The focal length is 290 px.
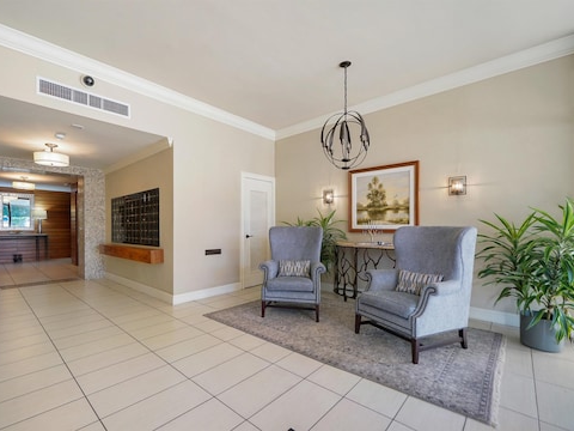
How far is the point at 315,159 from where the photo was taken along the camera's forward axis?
5.33 metres

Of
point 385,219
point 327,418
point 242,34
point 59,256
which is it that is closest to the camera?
point 327,418

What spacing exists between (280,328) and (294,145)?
3.56 metres

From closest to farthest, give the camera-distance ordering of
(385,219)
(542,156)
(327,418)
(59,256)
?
(327,418)
(542,156)
(385,219)
(59,256)

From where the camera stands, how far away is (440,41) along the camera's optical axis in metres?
3.26

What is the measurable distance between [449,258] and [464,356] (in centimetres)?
88

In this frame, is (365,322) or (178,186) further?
(178,186)

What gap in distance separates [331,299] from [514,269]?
221 cm

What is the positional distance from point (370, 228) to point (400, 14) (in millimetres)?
2782

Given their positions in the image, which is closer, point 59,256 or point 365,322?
point 365,322

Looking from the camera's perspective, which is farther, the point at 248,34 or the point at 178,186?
the point at 178,186

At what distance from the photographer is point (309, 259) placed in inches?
161

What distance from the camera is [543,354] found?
288cm

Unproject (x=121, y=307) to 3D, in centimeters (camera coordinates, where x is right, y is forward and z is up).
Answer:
(-241, 386, -132)

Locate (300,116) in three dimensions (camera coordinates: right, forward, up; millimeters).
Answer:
(206, 5151, 1755)

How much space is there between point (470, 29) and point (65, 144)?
18.0 ft

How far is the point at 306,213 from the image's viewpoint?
5434mm

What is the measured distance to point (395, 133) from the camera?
176 inches

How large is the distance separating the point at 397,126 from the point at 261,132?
241 cm

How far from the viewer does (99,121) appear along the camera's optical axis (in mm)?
3264

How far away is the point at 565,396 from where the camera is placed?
220cm

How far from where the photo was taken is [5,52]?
251 centimetres

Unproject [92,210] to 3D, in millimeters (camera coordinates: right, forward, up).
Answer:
(-4373, 5900, 119)
